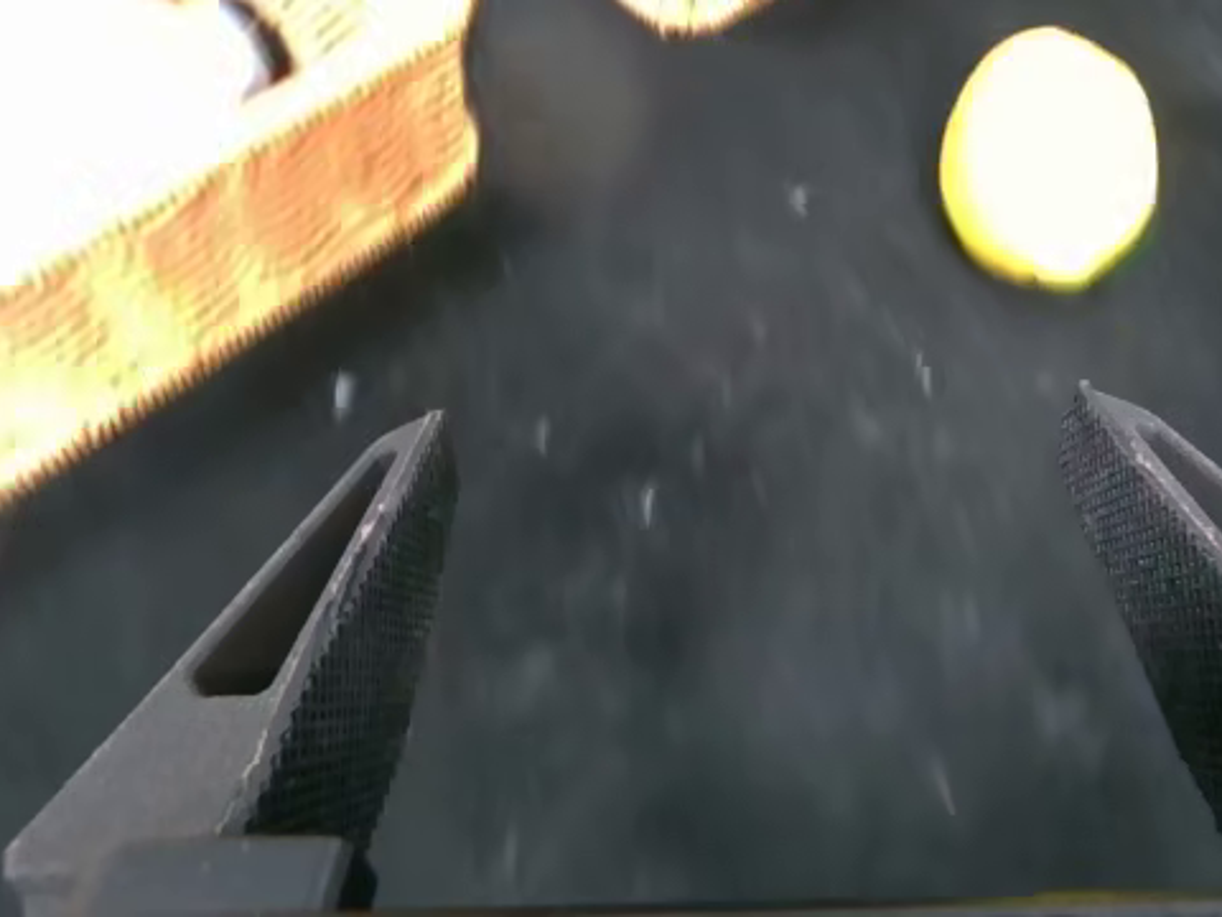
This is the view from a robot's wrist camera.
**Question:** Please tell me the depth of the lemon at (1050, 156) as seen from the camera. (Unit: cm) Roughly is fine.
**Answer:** 26

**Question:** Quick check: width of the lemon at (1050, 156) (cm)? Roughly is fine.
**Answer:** 7

